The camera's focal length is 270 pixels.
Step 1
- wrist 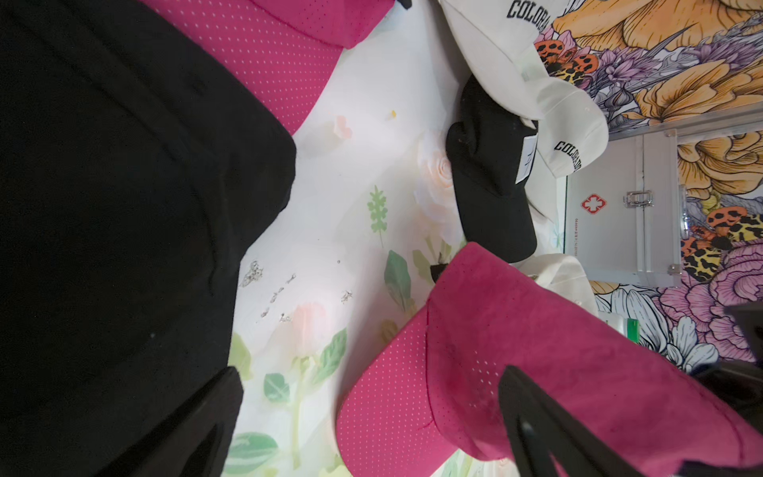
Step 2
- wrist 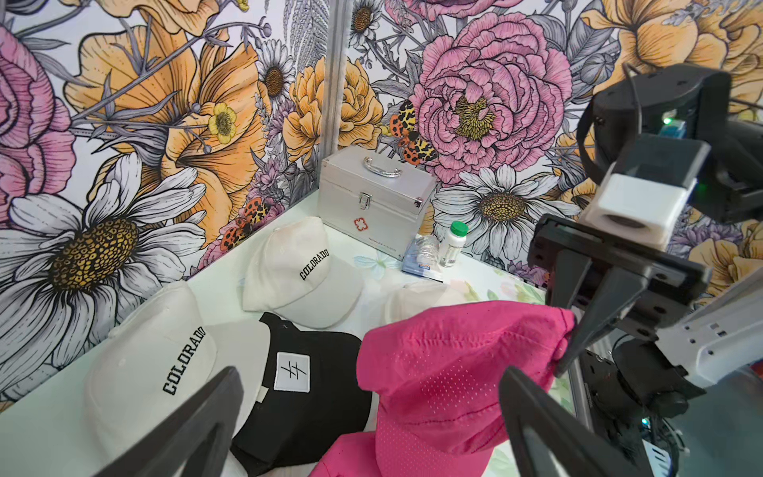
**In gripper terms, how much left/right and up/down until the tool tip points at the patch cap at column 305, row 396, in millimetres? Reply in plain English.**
To face the patch cap at column 305, row 396 head-on, the hand should translate 91 mm left and 262 mm down.

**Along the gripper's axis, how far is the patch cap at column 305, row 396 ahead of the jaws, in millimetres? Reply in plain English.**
Only counting the approach direction, the patch cap at column 305, row 396 is forward of the fingertip plane by 166 mm.

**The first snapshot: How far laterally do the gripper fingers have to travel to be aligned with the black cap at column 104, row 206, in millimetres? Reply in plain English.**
To line the gripper up with the black cap at column 104, row 206, it needs to move 111 mm left.

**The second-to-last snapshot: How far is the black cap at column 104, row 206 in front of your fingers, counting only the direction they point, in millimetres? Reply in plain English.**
Depth-wise, along the approach, the black cap at column 104, row 206 lies in front of the fingers by 40 mm.

